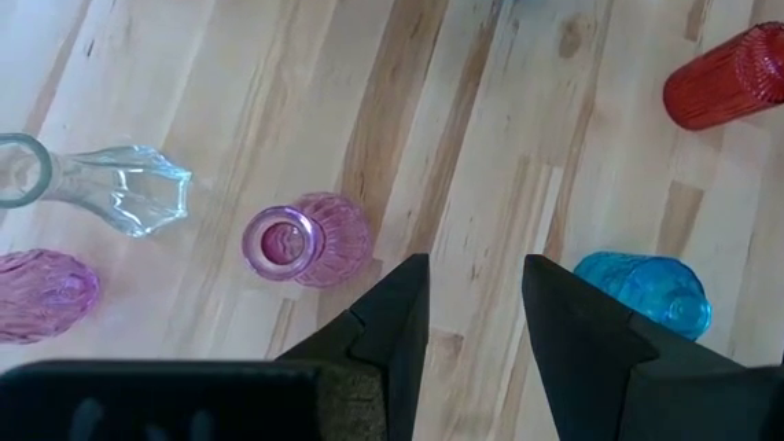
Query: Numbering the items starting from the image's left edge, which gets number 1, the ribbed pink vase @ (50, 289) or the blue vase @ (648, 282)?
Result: the ribbed pink vase
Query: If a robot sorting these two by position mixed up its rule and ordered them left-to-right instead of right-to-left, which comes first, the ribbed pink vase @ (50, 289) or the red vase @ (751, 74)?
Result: the ribbed pink vase
